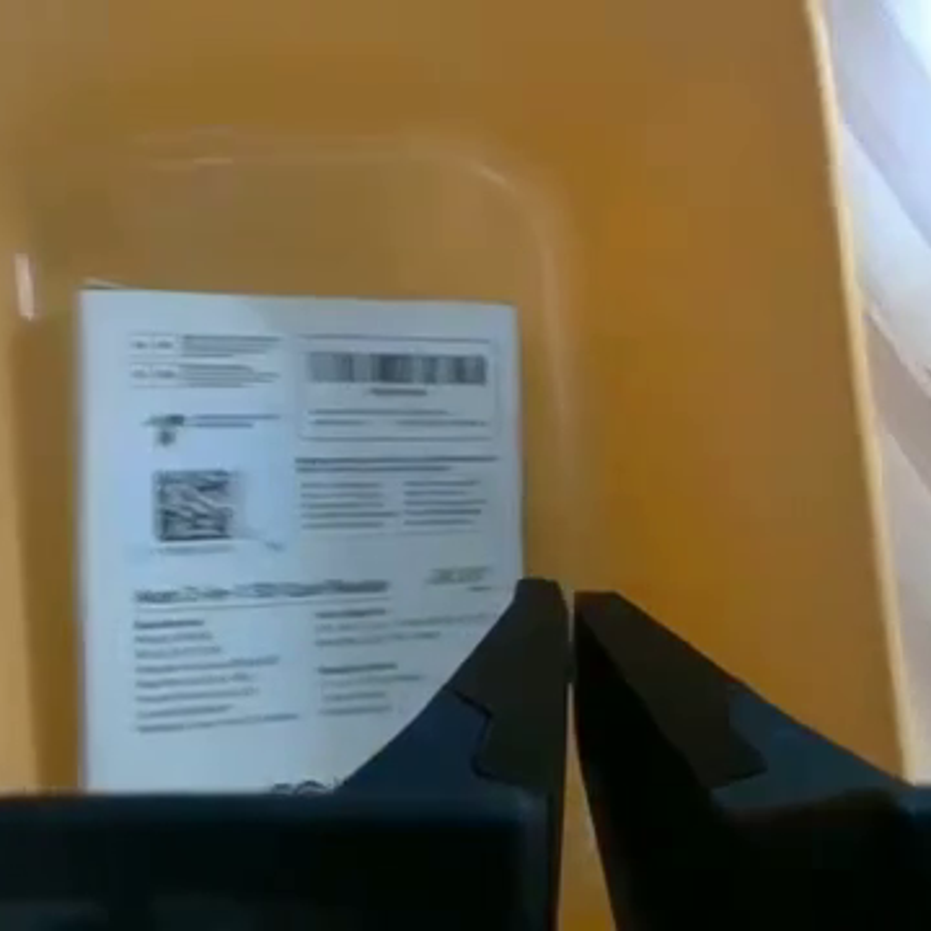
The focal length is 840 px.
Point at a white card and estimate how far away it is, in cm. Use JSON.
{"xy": [301, 443], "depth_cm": 16.1}
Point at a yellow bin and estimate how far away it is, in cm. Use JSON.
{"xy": [552, 156], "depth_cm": 18.8}
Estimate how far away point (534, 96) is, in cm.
17.3
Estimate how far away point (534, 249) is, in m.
0.193
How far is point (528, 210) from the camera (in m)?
0.193
